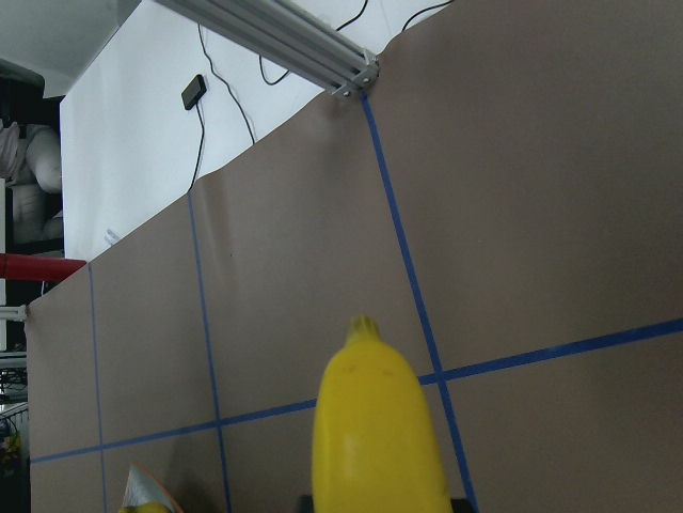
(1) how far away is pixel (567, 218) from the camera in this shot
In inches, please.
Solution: 18.1 inches
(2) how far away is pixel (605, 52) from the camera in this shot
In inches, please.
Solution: 17.7 inches
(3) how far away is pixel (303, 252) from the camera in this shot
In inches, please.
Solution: 26.7 inches
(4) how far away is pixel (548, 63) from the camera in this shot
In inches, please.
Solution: 19.0 inches
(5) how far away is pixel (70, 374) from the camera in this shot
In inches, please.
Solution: 44.1 inches
